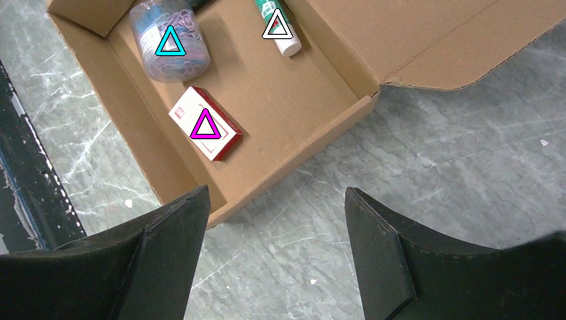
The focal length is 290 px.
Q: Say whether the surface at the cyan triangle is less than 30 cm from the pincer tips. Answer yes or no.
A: yes
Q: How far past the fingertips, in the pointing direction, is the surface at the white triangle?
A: 17.3 cm
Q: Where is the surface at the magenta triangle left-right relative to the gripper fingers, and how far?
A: 7.4 cm left
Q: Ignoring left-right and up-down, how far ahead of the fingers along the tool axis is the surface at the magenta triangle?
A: 12.2 cm
